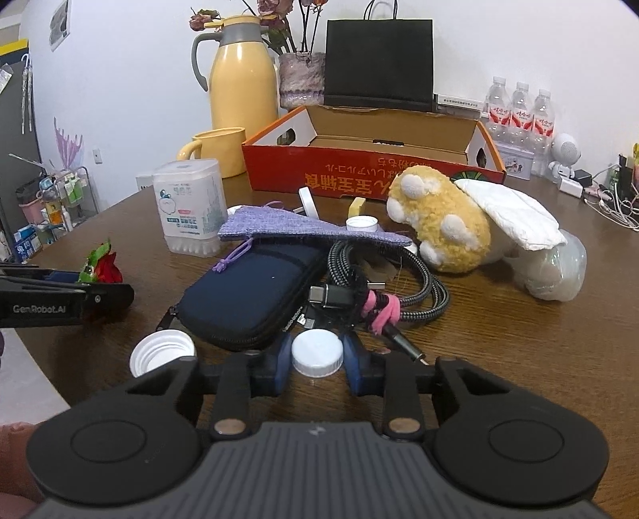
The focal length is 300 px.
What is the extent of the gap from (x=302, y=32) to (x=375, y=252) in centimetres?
68.6

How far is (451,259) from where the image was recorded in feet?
0.689

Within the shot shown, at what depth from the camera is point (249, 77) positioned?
1.531ft

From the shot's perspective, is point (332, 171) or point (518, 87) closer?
point (332, 171)

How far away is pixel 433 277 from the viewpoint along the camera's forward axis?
0.215 meters

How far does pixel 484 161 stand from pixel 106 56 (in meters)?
1.552

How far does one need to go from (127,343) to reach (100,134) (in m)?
1.543

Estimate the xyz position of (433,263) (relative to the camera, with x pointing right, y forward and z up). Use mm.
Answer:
(88, 220, 3)

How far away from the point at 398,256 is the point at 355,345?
0.133 m

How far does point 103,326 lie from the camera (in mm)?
185

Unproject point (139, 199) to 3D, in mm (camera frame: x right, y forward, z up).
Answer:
(-292, 413, 110)

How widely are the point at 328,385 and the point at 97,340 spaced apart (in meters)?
0.173

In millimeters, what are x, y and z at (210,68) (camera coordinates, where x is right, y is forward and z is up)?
(-366, 786, 667)

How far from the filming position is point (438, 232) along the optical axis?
211 mm

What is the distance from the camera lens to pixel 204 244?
0.250 metres

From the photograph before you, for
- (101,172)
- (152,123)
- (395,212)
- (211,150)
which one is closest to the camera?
(395,212)

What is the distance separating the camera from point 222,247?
271mm

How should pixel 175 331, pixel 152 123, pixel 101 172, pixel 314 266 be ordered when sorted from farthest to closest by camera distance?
pixel 101 172 > pixel 152 123 > pixel 314 266 > pixel 175 331

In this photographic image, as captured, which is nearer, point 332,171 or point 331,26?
point 332,171

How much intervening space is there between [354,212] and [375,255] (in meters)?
0.077

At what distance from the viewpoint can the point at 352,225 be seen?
10.87 inches

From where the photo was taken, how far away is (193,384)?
7.8 cm
